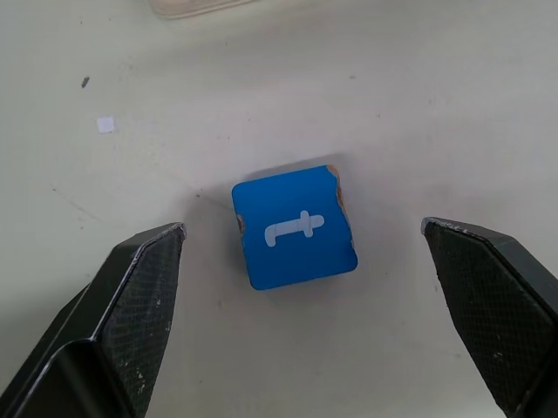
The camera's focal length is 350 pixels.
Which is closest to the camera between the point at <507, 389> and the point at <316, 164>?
the point at <507, 389>
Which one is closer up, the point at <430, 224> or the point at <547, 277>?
the point at <547, 277>
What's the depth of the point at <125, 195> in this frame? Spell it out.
four inches
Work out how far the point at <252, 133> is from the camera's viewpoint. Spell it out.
five inches
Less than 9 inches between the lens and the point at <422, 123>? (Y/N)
Y
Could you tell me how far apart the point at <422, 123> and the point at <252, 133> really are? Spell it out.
two inches
